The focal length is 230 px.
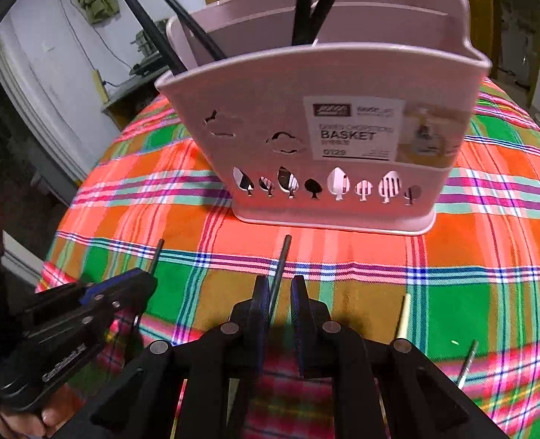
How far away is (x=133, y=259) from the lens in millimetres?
173

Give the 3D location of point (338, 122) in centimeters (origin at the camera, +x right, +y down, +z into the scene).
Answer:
(2.7, -3.8, 8.3)

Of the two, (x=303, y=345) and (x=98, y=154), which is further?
(x=98, y=154)

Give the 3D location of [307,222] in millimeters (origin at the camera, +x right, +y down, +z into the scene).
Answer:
(24, 2, 148)

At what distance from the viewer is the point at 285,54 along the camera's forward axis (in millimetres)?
62

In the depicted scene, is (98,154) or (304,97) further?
(98,154)

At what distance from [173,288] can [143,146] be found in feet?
0.750

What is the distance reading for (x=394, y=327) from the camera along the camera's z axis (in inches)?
3.88

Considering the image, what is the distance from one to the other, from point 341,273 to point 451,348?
8.2 centimetres

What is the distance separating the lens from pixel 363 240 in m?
0.132

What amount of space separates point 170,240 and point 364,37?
7.41 inches

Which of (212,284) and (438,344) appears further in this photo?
(212,284)

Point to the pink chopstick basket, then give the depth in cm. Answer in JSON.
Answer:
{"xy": [316, 154], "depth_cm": 10.2}

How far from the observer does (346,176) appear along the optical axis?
0.378 ft

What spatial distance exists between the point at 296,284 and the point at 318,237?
0.141 feet

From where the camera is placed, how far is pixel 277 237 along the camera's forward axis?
0.150m

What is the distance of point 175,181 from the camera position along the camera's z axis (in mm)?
210

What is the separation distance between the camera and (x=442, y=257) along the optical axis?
109 millimetres
